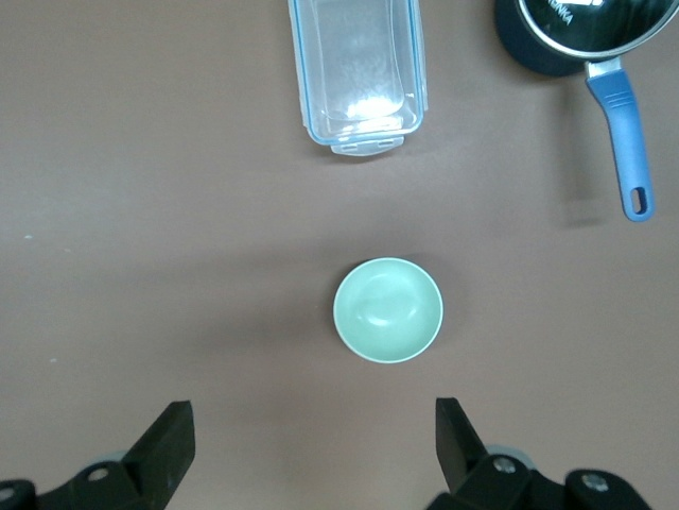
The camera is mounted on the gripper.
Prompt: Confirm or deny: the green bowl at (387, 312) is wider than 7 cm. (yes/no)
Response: Yes.

